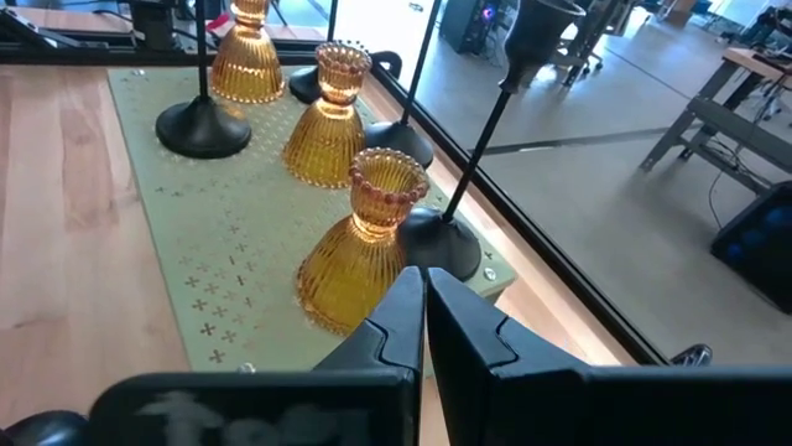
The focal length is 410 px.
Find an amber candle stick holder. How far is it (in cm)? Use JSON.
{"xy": [353, 265], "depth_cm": 21.4}
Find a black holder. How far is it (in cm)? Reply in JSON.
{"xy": [202, 131], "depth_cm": 29.6}
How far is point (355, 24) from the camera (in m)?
3.41
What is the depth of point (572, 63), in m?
3.53
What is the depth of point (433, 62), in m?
3.26
